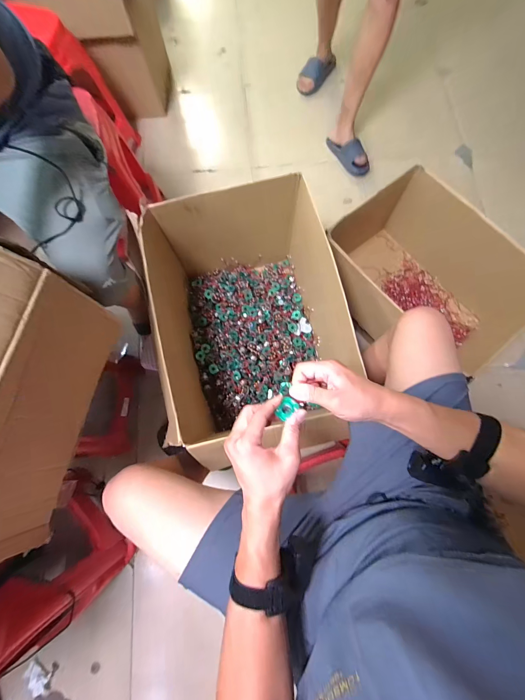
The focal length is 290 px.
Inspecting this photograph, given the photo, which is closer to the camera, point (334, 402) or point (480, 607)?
point (480, 607)

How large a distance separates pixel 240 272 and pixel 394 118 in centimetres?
124.6

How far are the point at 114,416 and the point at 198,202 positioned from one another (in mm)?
796

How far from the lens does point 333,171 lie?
51.89 inches

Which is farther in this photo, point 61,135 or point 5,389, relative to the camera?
point 61,135

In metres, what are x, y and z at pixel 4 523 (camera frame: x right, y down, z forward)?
(-0.404, 0.271, 0.451)

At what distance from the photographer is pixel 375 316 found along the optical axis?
91.0 cm

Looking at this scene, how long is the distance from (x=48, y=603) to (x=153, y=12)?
6.995ft

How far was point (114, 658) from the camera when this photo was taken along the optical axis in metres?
0.937

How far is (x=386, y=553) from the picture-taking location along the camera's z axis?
1.152 ft

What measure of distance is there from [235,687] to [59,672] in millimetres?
1125

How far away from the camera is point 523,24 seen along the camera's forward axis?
136.0 cm

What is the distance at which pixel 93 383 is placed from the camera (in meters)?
0.594

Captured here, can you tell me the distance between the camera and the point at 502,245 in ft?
3.841

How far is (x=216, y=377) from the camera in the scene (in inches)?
38.90

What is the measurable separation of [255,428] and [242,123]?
1.644 meters

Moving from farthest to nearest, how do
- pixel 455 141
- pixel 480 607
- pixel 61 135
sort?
pixel 455 141
pixel 61 135
pixel 480 607

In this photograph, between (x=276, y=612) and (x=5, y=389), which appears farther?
(x=5, y=389)

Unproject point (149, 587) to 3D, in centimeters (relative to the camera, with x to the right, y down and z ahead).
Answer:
(-37.7, 79.0, 96.9)

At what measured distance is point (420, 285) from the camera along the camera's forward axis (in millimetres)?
1166

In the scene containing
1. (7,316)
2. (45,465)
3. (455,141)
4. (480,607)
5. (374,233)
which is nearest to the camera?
(480,607)

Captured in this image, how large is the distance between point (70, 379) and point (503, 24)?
245.4 centimetres

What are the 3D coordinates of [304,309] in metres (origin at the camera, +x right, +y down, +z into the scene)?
(0.166, -0.162, 1.122)
